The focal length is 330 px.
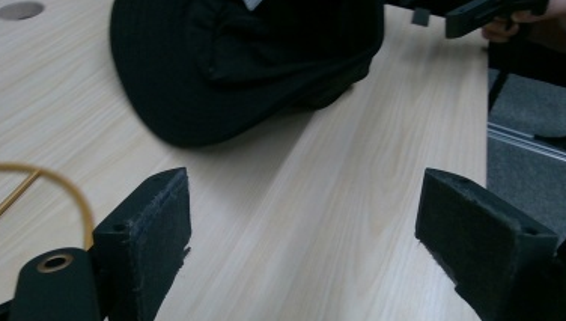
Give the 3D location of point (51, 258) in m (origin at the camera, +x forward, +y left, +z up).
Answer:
(0.063, 0.046, -0.020)

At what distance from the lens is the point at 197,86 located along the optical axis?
0.278 metres

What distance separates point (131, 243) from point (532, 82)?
1997mm

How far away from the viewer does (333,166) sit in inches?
9.90

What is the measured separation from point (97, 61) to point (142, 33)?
0.062 meters

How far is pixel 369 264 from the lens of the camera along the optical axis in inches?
7.91

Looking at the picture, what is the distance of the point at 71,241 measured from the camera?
0.636 ft

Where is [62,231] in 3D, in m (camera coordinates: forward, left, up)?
(0.198, 0.137, -0.044)

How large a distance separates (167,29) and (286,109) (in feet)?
0.455

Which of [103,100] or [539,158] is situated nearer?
[103,100]

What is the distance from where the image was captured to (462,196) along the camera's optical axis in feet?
0.265

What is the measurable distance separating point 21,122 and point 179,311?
8.23 inches

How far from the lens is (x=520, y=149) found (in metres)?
1.267

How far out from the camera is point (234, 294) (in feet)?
0.598

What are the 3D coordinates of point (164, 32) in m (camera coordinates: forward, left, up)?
(0.306, 0.111, 0.120)

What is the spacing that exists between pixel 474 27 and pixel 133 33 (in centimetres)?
30.0

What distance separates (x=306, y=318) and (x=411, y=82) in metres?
0.257

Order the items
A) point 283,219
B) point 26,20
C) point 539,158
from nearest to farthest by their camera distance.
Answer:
point 283,219 < point 26,20 < point 539,158

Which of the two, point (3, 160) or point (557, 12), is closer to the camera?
point (3, 160)

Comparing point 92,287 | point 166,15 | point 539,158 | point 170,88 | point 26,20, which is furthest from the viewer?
point 539,158

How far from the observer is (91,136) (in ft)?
0.833

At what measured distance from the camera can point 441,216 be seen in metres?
0.088

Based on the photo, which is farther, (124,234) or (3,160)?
(3,160)
